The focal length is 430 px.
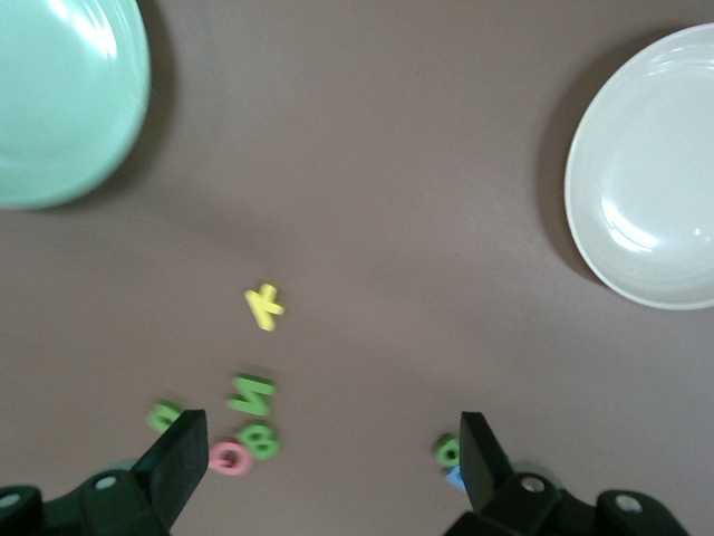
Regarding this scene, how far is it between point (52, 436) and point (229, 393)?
15.6cm

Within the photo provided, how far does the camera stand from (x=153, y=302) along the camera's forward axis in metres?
0.341

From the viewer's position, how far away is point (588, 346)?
1.192 ft

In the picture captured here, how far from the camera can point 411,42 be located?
305 millimetres

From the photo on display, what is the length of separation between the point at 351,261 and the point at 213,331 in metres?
0.125

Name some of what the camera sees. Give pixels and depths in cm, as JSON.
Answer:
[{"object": "yellow letter", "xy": [264, 307], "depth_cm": 33.7}, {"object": "green letters", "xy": [253, 393], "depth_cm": 35.4}]

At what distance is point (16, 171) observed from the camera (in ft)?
0.999

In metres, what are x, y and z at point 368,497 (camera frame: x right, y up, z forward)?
(0.007, -0.203, 0.390)

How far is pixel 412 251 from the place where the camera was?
1.113 ft

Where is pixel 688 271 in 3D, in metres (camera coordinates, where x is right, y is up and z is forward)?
(0.261, 0.001, 0.341)

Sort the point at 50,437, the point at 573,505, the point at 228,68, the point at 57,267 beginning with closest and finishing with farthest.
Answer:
the point at 573,505
the point at 228,68
the point at 57,267
the point at 50,437

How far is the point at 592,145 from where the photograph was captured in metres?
0.312

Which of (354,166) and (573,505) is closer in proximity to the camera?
(573,505)

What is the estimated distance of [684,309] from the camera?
13.31 inches

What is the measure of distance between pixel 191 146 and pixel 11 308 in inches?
7.68

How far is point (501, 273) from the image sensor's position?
0.346 m

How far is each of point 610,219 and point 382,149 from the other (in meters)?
0.184

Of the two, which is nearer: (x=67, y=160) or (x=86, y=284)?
(x=67, y=160)
